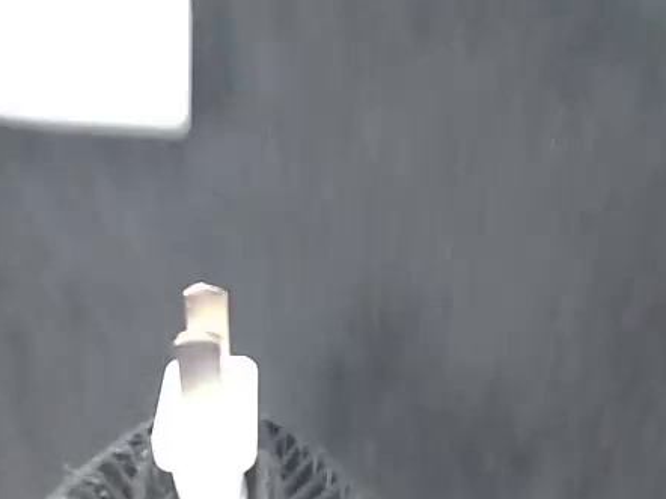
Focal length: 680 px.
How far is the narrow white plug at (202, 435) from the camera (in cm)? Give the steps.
Physical size ≈ 1.8 cm
Endpoints: (152, 435), (256, 435)
Apparent size = 256 - 152 = 104 px
Distance = focal length * physical size / apparent size = 680 * 1.8 / 104 = 11.8 cm
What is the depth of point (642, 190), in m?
0.17
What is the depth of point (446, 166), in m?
0.17
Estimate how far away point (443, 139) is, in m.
0.16
